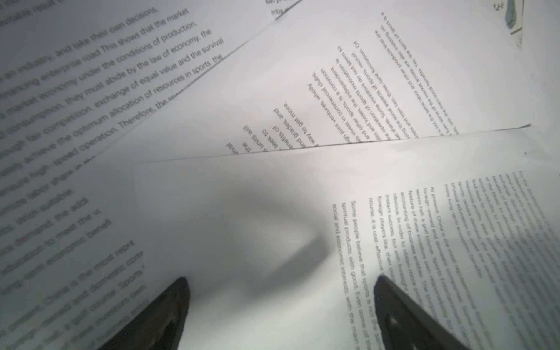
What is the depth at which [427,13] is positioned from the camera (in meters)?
0.14

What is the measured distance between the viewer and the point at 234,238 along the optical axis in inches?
4.05

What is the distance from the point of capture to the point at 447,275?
14.0cm

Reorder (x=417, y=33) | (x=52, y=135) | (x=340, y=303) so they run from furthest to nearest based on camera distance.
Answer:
(x=417, y=33)
(x=340, y=303)
(x=52, y=135)

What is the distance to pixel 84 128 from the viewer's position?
0.09 metres

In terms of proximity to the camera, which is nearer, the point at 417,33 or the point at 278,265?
the point at 278,265

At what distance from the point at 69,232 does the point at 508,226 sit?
28.4 cm

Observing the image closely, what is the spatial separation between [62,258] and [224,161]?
0.08 meters

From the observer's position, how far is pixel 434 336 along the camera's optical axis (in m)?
0.06

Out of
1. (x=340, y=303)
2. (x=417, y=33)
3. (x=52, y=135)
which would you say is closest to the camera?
(x=52, y=135)

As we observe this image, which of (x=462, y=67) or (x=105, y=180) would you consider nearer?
(x=105, y=180)

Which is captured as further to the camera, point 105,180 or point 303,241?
point 303,241

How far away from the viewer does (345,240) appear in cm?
11.9

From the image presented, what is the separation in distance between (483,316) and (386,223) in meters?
0.11

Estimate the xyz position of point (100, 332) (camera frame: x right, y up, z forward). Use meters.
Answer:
(-0.078, -0.064, 0.087)

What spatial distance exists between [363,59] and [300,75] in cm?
4.7

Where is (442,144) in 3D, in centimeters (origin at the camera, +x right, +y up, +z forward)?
(11.8, 2.1, 14.3)

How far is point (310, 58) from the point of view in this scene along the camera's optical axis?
11.8 centimetres

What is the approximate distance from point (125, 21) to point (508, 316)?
12.26 inches

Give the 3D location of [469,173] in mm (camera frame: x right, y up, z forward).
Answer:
(143, 1, 149)

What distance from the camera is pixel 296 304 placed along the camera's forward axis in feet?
0.36

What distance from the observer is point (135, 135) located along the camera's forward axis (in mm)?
93

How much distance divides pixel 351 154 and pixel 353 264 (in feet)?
0.20
